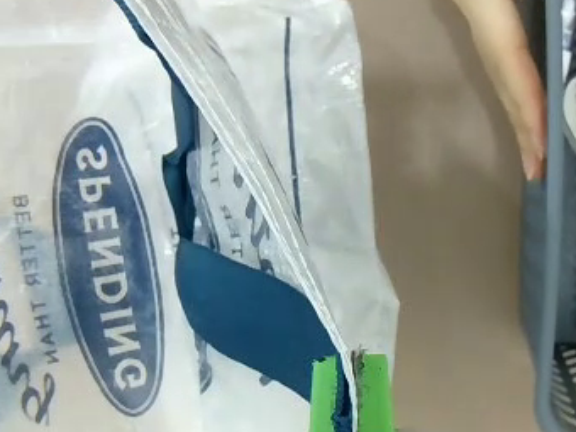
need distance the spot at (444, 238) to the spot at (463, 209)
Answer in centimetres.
I get 2.0 centimetres.

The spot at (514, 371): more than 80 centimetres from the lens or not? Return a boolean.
false

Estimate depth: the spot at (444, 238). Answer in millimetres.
About 349 millimetres.

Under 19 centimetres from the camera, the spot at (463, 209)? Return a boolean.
false

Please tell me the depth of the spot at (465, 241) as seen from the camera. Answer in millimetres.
Somewhere near 346 millimetres.

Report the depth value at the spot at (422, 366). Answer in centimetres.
It's roughly 35.8 centimetres from the lens.

